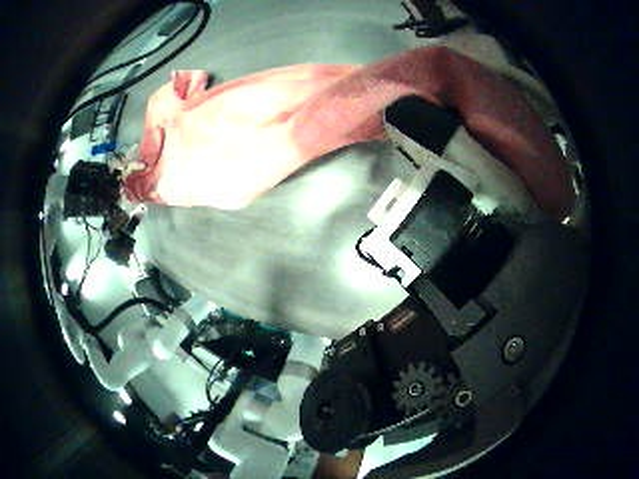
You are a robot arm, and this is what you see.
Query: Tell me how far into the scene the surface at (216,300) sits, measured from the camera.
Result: 35.3 cm
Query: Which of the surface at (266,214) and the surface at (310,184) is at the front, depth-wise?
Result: the surface at (310,184)
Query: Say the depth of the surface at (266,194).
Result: 20.5 cm
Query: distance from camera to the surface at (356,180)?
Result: 17.1 cm
